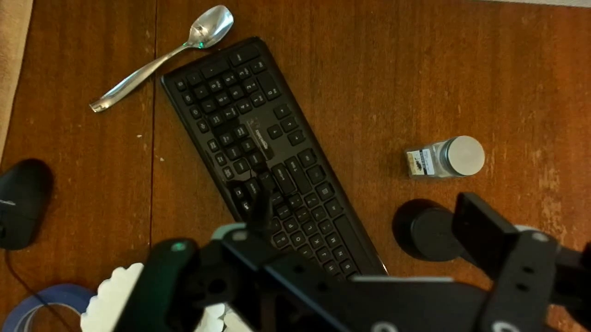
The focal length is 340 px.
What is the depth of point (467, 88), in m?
0.469
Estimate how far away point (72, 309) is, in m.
0.399
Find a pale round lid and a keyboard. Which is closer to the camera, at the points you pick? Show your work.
Pale round lid: pixel (464, 151), depth ≈ 35.2 cm
Keyboard: pixel (232, 99), depth ≈ 41.7 cm
Depths: 35.2 < 41.7
Closer to the camera: pale round lid
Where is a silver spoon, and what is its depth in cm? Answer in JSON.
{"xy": [210, 28], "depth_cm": 42.1}
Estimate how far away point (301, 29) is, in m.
0.448
